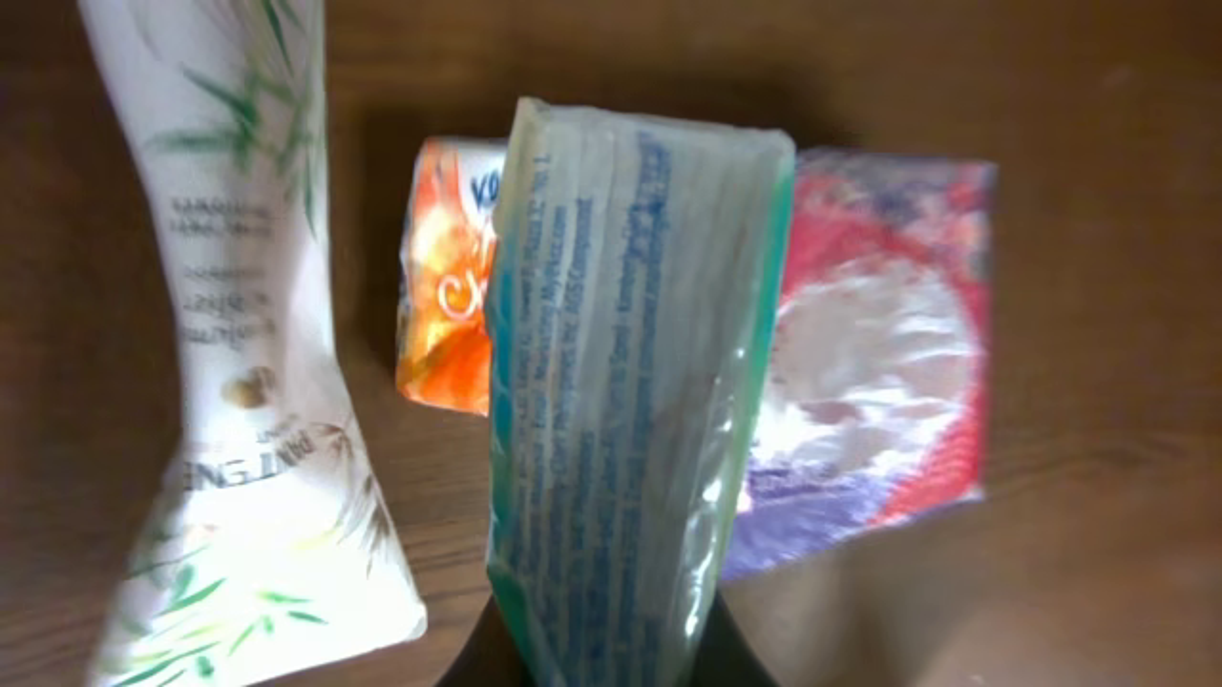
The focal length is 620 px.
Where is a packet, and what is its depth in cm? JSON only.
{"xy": [642, 208], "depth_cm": 5.8}
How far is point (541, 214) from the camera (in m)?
0.059
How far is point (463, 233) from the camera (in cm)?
16.7
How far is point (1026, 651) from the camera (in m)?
0.342
